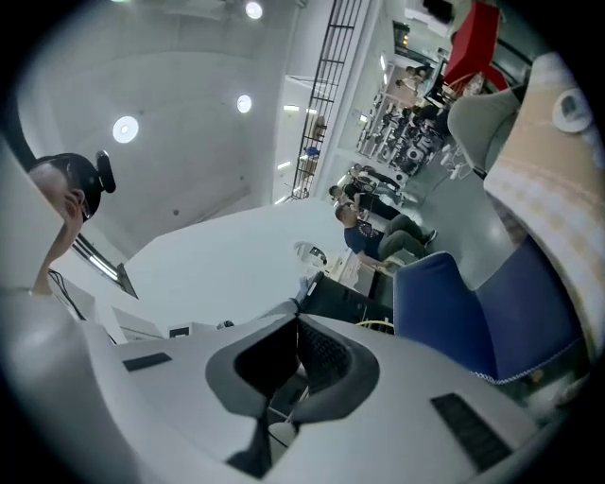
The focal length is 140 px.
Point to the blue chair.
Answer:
[473,302]

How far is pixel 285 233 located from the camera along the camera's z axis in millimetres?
2542

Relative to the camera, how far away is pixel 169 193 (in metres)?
3.615

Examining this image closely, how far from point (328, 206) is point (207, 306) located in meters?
3.131

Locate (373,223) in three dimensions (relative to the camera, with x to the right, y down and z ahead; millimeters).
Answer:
(1442, -410, 2500)

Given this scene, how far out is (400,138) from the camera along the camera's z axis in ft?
9.338

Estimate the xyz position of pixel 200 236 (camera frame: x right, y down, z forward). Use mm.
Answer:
(-1641, -143, 2148)

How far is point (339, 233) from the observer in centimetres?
277.6

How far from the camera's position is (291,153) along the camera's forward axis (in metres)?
5.715

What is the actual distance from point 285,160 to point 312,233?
5026 mm

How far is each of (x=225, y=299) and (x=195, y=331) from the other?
5.881 feet

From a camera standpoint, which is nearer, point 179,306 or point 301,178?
point 179,306

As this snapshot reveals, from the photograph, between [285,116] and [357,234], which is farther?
[285,116]

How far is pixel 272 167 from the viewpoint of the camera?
5826 mm

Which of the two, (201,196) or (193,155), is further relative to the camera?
(201,196)

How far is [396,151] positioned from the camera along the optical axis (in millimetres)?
3125

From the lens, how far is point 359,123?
148.38 inches

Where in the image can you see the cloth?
(554, 162)

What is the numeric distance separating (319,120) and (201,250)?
201.81 inches
